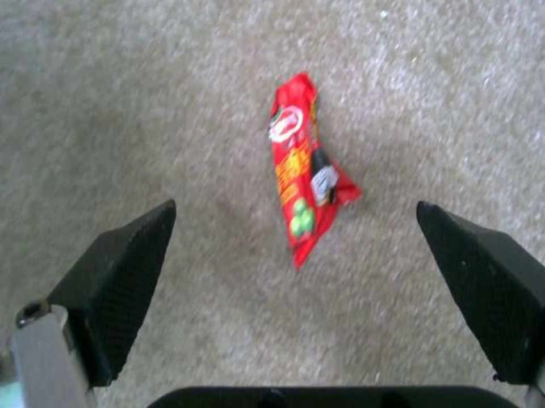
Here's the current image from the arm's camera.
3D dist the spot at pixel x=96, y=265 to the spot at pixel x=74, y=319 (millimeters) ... 14
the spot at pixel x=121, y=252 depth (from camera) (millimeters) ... 82
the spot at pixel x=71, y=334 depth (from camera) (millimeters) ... 66
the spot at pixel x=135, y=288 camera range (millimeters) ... 87
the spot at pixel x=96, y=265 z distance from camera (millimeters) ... 78
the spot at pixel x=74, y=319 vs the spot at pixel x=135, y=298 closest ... spot at pixel x=74, y=319
